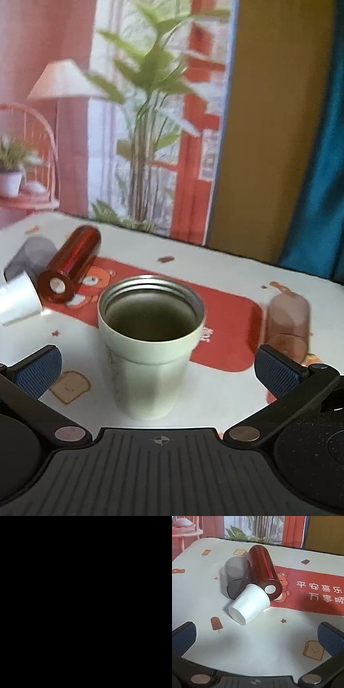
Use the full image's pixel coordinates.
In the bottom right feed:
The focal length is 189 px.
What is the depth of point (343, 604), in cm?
44.7
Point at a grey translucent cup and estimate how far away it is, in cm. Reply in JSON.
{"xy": [235, 573], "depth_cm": 43.3}
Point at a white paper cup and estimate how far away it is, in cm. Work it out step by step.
Position in the image: (250, 603)
Opposite edges: (231, 617), (264, 591)
Span in pixels = sqrt((264 - 231)^2 + (617 - 591)^2) = 42 px
True span ≈ 8.5 cm
Distance from the camera = focal length * true span / span in pixels = 189 * 8.5 / 42 = 38.2 cm
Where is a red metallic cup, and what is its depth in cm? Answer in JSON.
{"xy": [264, 570], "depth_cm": 46.1}
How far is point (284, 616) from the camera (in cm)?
40.6
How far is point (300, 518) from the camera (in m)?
0.844
